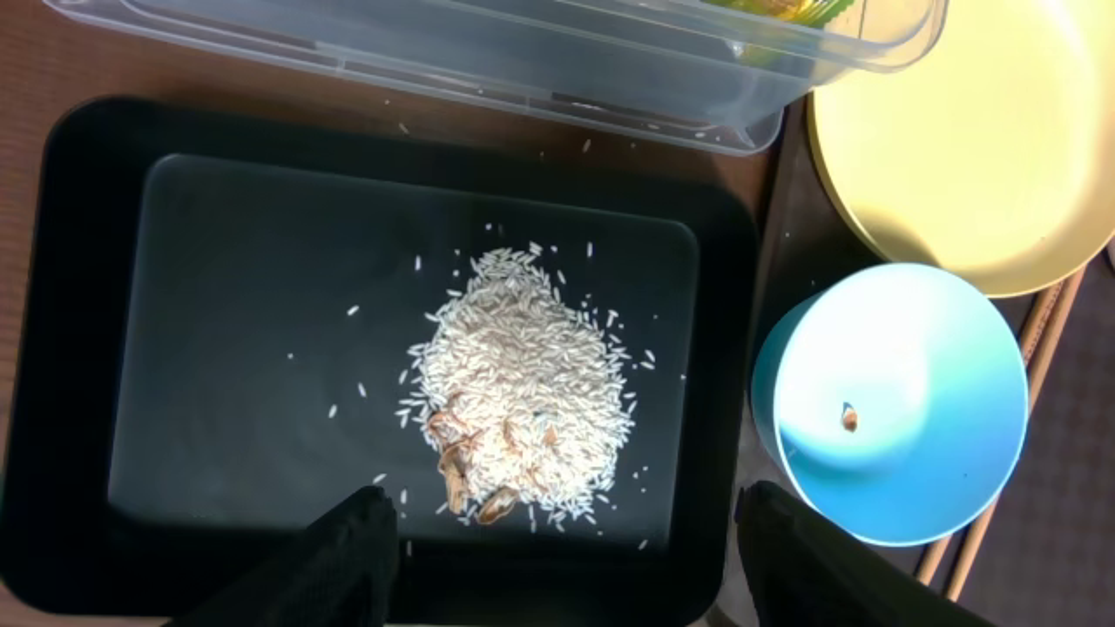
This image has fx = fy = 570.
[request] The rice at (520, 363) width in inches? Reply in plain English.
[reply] Approximately 4.4 inches.
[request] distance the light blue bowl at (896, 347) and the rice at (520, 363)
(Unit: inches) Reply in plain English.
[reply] I get 7.3 inches.
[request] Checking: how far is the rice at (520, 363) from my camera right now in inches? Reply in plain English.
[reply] 9.8 inches, roughly.
